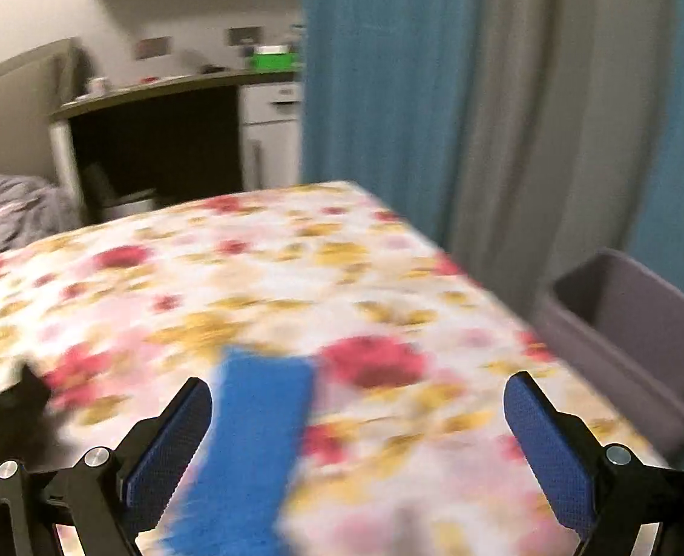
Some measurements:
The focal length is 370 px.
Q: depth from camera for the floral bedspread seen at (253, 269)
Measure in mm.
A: 405
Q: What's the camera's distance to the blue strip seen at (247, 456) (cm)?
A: 21.4
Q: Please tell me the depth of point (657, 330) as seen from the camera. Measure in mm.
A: 361
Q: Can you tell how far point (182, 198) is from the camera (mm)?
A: 1457
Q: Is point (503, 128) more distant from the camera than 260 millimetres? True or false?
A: True.
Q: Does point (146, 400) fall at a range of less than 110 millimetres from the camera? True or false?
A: False.
